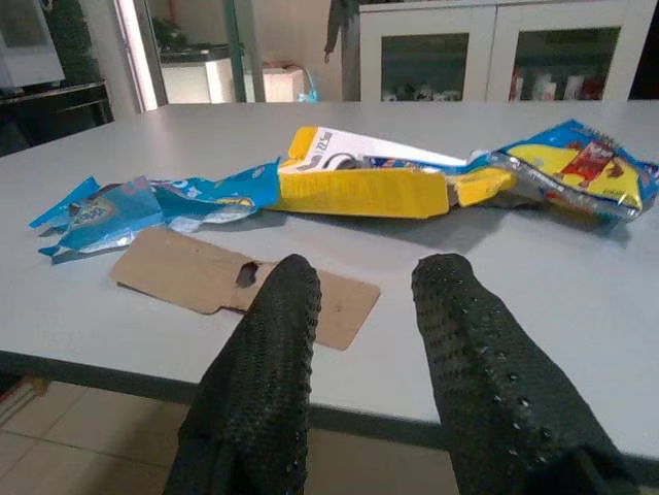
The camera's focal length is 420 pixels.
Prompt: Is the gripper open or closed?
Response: It is open.

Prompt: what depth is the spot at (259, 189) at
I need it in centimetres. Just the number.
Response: 30.8

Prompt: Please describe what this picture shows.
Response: Two black, textured gripper fingers extend towards a light-coloured table on which lie a flat piece of brown cardboard, a yellow and white box, and crumpled blue and multicoloured wrappers, with a white cabinet in the background.

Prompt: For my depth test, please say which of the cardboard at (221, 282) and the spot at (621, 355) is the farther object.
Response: cardboard at (221, 282)

